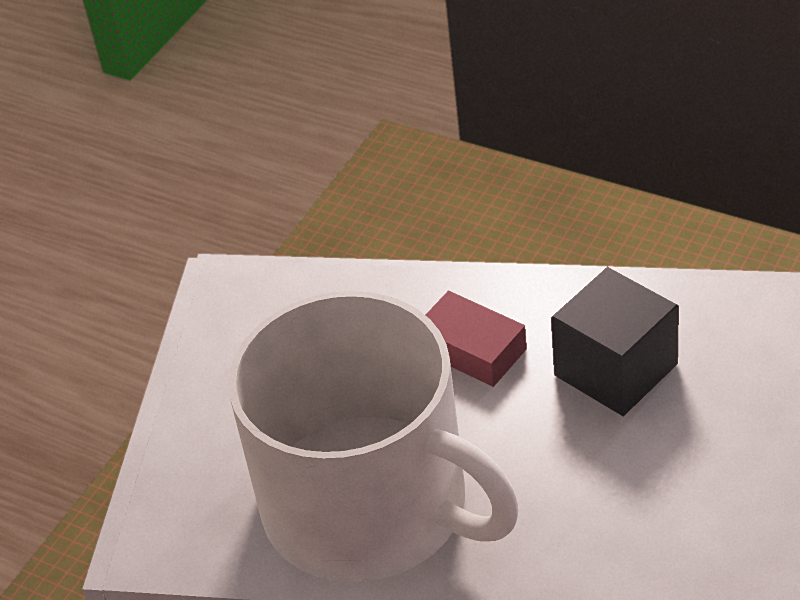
- Which has the larger depth value, the surface at x=702, y=182 or the block near x=478, y=337?
- the surface at x=702, y=182
- distance camera the mug near x=350, y=401
- approximately 76.3 cm
- From this vantage point, how far off is the surface at x=528, y=417?
- approximately 76.7 cm
- The surface at x=371, y=90 vs the surface at x=454, y=338, which is nearer the lens?
- the surface at x=454, y=338
- From the camera's point of view, is the surface at x=792, y=483 or the surface at x=421, y=263 farther away?
- the surface at x=421, y=263
- How far is the mug near x=350, y=401 away from the block near x=478, y=337?
- approximately 6.4 cm
- Can you tell how far the surface at x=772, y=286 is from the camera?
- approximately 80.6 cm
